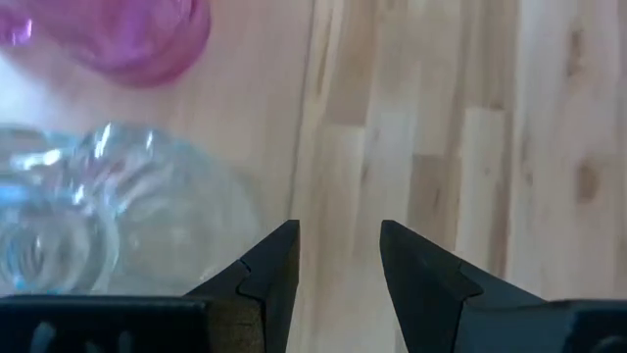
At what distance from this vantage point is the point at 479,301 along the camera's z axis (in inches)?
2.28

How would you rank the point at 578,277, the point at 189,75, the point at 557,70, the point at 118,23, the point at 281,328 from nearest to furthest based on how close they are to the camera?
the point at 281,328 → the point at 118,23 → the point at 189,75 → the point at 578,277 → the point at 557,70

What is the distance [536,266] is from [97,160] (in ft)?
1.055

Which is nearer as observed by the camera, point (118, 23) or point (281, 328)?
point (281, 328)

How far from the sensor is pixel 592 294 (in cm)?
26.3

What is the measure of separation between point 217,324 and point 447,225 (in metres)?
0.270

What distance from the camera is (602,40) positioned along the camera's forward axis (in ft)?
0.953

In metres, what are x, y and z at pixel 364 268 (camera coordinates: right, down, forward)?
(0.042, 0.076, 0.272)

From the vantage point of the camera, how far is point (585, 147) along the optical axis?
0.914ft

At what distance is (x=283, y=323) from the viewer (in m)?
0.076

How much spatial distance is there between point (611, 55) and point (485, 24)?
0.116 metres

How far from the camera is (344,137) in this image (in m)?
0.288

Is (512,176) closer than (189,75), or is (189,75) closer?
(189,75)

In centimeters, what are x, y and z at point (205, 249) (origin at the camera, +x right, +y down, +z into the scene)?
(-4.7, 3.0, 13.4)

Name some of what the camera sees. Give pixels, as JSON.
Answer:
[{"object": "clear vase", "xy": [88, 226]}]

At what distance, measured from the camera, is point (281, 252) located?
7.8 centimetres

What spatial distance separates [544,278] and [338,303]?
0.576ft

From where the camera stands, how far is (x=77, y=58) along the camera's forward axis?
0.427 feet
